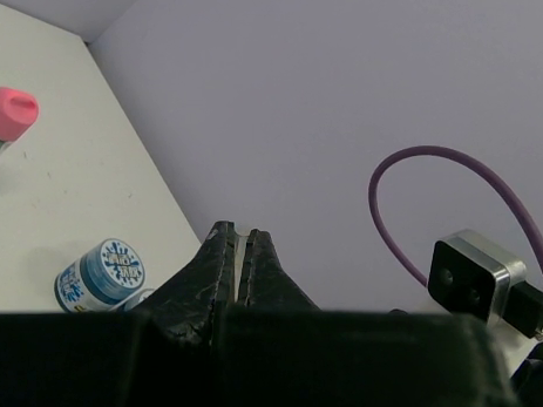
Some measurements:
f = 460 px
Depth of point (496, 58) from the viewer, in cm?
The camera is 68.3 cm from point (496, 58).
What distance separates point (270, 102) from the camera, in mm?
Its depth is about 801 mm.
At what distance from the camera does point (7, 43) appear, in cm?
65.6 cm.
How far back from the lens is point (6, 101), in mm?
Close to 385 mm.
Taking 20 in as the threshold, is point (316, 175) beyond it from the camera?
Yes.
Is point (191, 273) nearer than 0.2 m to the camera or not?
Yes.
